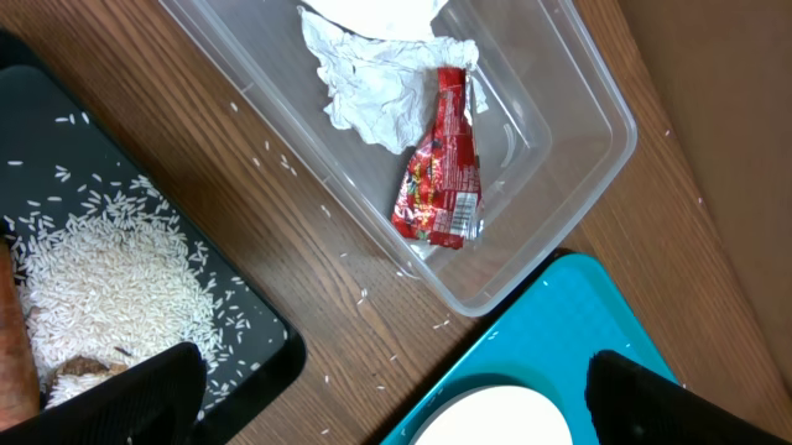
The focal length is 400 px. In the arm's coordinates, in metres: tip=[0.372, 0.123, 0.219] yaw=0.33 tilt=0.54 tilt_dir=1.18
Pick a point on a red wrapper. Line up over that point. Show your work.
Red wrapper: pixel (438, 199)
Where the gripper would land: (286, 250)
Offset right in the image ≈ 0.112 m
Offset up in the image ≈ 0.040 m
Image right, in the arm's axes = (cos(yaw), sin(yaw)) = (cos(0.33), sin(0.33)) = (0.946, 0.324)
Image up, in the arm's axes = (-sin(yaw), cos(yaw)) = (-0.324, 0.946)
Move = offset right × image right + offset up × image up = 0.112 × (0.946, 0.324) + 0.040 × (-0.324, 0.946) = (0.093, 0.074) m
Goal = tip + move = (0.372, 0.123) + (0.093, 0.074) = (0.465, 0.197) m
Length of the move = √(0.093² + 0.074²) = 0.119 m
Lined up already (within 0.02 m)? 0.119 ≥ 0.02, so no
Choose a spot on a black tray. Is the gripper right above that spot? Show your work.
Black tray: pixel (45, 142)
Where the gripper would land: (286, 250)
Offset right in the image ≈ -0.145 m
Offset up in the image ≈ 0.072 m
Image right, in the arm's axes = (cos(yaw), sin(yaw)) = (cos(0.33), sin(0.33)) = (0.946, 0.324)
Image up, in the arm's axes = (-sin(yaw), cos(yaw)) = (-0.324, 0.946)
Move = offset right × image right + offset up × image up = -0.145 × (0.946, 0.324) + 0.072 × (-0.324, 0.946) = (-0.160, 0.021) m
Goal = tip + move = (0.372, 0.123) + (-0.160, 0.021) = (0.212, 0.144) m
Length of the move = √((-0.160)² + 0.021²) = 0.161 m
Lined up (within 0.02 m)? 0.161 ≥ 0.02, so no
